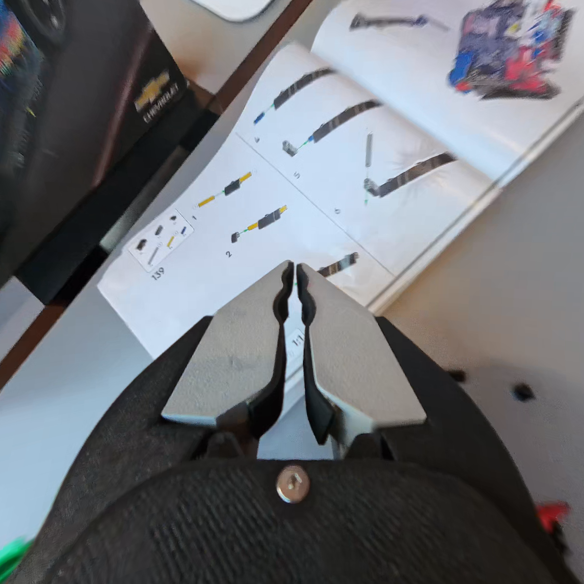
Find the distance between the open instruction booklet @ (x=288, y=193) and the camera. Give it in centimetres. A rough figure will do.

21 cm

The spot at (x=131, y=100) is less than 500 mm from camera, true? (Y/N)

Y

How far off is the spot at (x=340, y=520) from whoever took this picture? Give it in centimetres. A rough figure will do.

5 cm

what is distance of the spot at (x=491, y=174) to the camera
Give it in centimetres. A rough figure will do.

19 cm

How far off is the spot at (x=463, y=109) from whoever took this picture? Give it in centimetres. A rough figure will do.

19 cm

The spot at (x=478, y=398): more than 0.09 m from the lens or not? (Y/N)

Y

